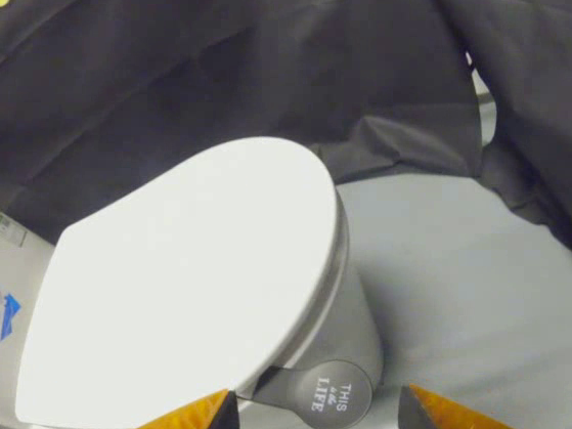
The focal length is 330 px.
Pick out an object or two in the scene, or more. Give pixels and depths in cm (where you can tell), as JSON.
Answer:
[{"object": "pale grey floor", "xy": [506, 299], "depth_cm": 46.7}, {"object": "white toilet", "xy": [352, 319]}]

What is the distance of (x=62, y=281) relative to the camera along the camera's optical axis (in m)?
0.352

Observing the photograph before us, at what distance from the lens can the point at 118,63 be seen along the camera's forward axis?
700 millimetres

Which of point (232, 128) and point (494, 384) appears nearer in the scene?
point (494, 384)

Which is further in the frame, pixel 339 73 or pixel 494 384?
pixel 339 73

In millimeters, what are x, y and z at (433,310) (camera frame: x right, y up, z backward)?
(260, -190, -518)

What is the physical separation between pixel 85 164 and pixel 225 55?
539 millimetres

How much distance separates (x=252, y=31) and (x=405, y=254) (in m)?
0.746

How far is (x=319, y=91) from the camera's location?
2.822 feet

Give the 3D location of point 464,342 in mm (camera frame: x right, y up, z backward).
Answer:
(292, -234, -446)

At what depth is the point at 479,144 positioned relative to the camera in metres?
0.675

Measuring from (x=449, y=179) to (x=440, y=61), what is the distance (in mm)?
348

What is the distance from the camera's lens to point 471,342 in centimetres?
44.0

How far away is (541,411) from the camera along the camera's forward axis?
28.9 cm

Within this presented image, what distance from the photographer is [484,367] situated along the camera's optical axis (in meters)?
0.397

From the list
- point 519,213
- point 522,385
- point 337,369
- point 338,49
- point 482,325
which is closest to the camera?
point 337,369

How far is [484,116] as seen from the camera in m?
0.650

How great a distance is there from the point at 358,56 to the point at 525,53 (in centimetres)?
45.1
